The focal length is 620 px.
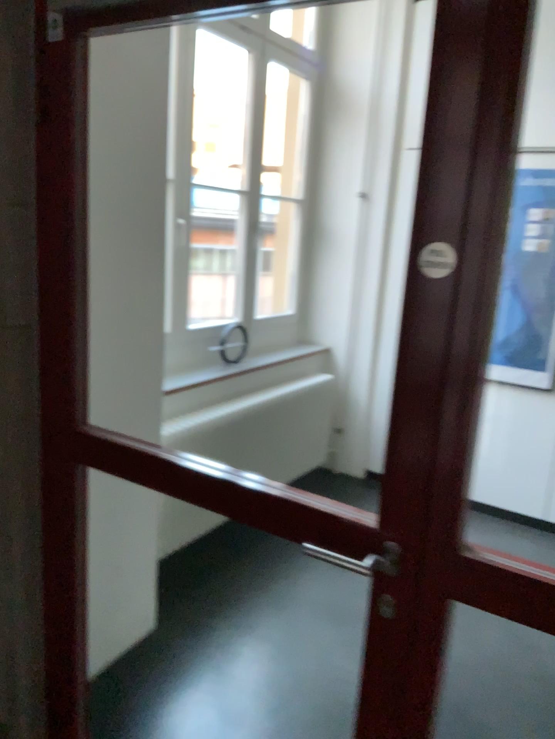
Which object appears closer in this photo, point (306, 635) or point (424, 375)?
point (424, 375)

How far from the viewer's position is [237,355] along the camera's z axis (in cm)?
368

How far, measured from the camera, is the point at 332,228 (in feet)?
13.4

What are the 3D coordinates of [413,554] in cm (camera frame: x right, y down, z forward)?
(25, 36, 115)

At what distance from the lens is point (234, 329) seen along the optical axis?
11.9 feet

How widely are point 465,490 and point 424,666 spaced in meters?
0.36

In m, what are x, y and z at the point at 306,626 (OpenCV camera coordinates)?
(0.13, 1.12, 2.62)

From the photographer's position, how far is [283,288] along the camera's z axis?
410cm

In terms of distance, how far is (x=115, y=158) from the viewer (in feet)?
6.44

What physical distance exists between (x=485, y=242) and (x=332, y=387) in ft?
10.6

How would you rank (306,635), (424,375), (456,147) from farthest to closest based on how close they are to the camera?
(306,635) → (424,375) → (456,147)

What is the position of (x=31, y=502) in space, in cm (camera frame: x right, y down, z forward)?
(-68, 39, 173)

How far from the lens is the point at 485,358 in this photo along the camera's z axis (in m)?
1.04

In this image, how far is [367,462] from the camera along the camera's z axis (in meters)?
4.05

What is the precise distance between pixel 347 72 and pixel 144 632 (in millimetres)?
3345

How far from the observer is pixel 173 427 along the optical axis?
2811mm

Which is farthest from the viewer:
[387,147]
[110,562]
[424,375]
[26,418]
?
[387,147]

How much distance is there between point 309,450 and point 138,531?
1.64 meters

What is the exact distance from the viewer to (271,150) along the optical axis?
4.16m

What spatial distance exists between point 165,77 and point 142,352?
0.92 meters

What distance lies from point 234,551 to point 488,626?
1.23 meters

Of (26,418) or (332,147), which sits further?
(332,147)
